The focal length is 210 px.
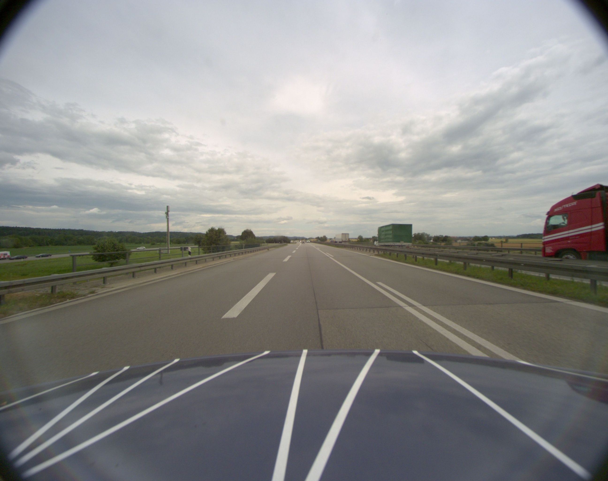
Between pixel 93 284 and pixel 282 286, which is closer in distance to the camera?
pixel 282 286

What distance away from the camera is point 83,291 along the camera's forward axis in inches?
292

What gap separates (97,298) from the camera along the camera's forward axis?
676 centimetres

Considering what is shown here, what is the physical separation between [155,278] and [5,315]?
502 centimetres

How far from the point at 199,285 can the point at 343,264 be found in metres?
8.27

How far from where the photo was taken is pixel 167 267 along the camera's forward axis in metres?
10.9

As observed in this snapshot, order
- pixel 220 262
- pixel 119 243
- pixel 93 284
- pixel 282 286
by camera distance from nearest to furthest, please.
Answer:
pixel 282 286
pixel 93 284
pixel 220 262
pixel 119 243

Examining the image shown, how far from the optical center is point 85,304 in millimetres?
6145

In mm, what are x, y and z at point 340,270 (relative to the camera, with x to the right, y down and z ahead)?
(1815, 1416, 10859)

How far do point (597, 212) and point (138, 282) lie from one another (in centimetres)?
2048

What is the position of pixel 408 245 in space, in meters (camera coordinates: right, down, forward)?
(10.37, 0.25, 21.31)

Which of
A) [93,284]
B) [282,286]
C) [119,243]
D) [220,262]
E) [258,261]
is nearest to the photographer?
[282,286]

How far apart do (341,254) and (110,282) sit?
1736 centimetres

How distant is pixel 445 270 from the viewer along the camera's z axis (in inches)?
384

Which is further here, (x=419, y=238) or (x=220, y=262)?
(x=419, y=238)

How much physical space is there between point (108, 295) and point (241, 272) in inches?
209

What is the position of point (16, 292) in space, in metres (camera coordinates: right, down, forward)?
(-7.16, 1.22, 5.30)

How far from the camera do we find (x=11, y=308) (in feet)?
17.6

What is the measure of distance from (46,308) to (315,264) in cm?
1140

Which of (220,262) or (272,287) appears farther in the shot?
(220,262)

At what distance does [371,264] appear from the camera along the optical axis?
525 inches

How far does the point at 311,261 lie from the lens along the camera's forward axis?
16550 mm

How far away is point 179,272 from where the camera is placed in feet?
38.8
